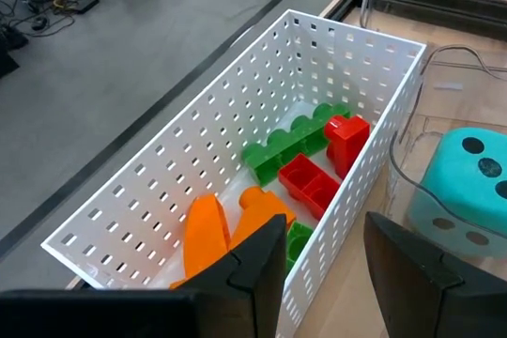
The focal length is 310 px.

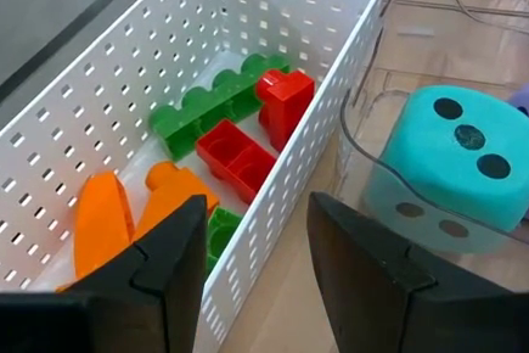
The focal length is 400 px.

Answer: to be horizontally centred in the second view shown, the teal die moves left.
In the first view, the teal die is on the right.
